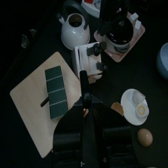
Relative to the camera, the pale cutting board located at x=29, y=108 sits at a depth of 259 mm.
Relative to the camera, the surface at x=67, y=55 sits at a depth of 411 mm.
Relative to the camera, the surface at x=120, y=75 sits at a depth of 393 mm.
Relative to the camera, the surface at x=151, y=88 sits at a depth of 385 mm.
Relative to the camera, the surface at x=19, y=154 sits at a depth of 319 mm.
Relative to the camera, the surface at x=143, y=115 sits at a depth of 343 mm.
